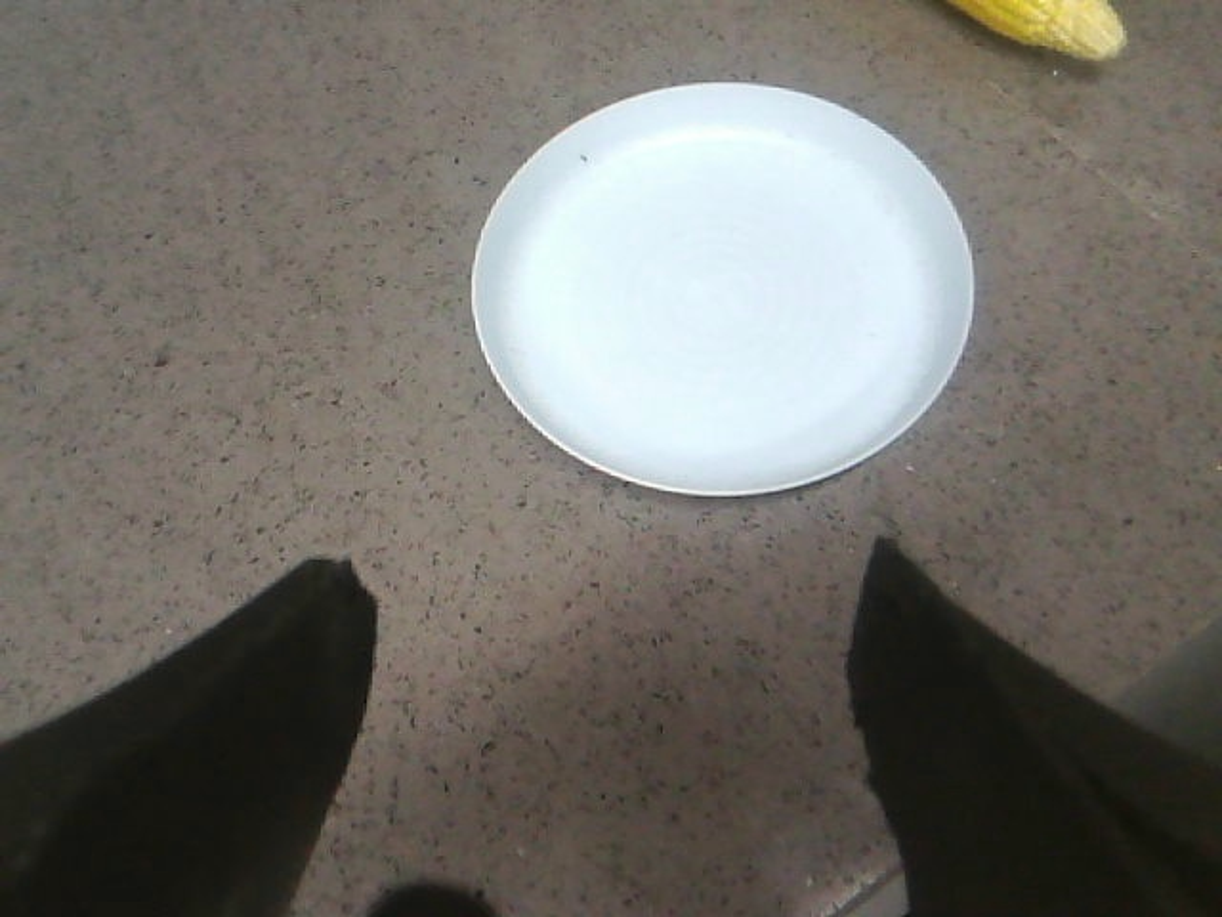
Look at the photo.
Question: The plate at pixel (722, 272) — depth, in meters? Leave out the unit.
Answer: 0.365

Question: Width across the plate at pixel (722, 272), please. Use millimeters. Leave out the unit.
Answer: 182

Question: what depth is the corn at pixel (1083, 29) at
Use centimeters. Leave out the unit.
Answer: 37.9

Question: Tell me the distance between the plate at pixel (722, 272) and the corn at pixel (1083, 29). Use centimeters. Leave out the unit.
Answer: 17.7

